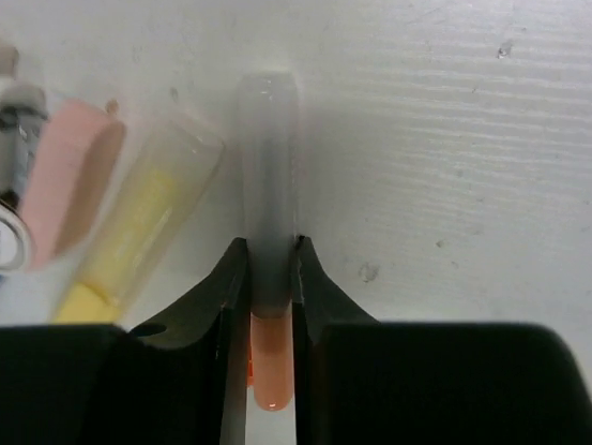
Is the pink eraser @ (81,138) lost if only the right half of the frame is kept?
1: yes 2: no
1
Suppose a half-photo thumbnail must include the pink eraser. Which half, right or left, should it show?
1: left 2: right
1
